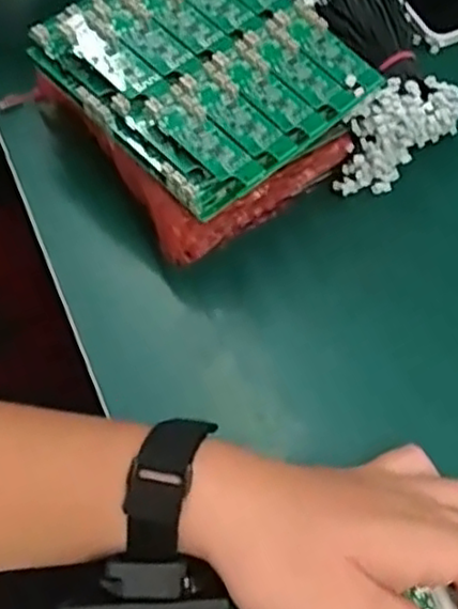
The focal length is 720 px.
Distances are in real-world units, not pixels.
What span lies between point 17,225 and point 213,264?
1.396ft

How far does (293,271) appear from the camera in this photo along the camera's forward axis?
0.449 metres

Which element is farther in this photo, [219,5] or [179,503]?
[219,5]

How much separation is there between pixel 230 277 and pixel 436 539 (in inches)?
8.16

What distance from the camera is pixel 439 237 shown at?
0.458 meters

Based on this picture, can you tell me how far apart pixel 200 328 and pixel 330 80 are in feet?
0.547

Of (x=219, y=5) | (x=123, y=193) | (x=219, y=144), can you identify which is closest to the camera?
(x=219, y=144)

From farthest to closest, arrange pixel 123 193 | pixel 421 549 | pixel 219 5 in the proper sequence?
pixel 123 193 → pixel 219 5 → pixel 421 549

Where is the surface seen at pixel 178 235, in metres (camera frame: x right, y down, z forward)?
(-0.028, -0.039, 0.405)

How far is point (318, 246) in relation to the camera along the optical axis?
45.4 cm

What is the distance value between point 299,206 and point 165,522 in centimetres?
23.0

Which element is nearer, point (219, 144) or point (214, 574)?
point (214, 574)

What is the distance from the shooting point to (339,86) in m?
0.403

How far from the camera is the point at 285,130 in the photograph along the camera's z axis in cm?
38.7

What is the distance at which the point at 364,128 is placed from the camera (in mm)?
428

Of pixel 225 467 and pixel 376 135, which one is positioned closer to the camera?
pixel 225 467

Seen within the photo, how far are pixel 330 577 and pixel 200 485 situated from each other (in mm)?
64

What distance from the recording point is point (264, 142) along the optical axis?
15.11 inches

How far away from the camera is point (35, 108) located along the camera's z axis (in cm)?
47.9

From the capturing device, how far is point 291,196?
1.494ft

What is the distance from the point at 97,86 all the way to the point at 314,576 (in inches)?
10.99

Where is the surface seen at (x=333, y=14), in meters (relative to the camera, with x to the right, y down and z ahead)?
(0.072, -0.202, 0.496)

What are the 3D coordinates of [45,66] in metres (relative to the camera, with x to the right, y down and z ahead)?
(-0.105, -0.137, 0.421)
